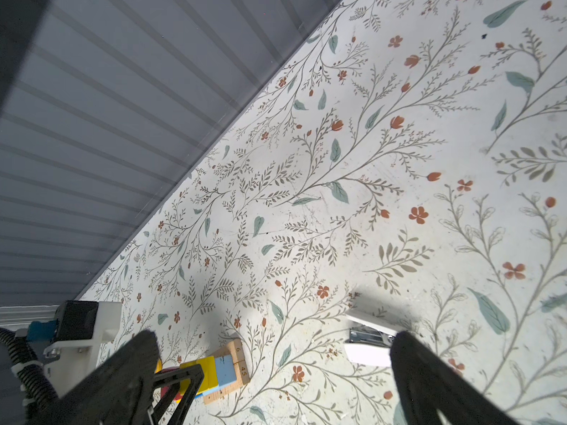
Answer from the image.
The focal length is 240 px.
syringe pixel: Not in this picture
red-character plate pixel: Not in this picture
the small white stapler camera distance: 8.9 in
